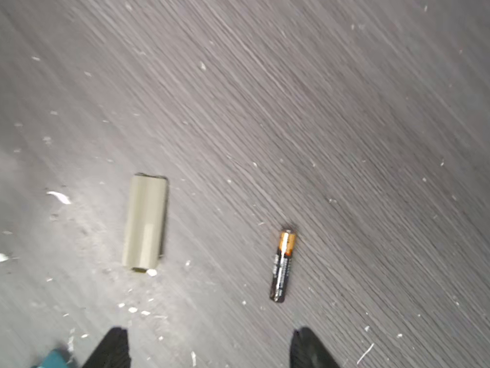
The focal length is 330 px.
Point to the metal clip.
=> no metal clip in this image
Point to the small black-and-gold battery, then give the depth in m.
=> (x=282, y=266), 0.209 m
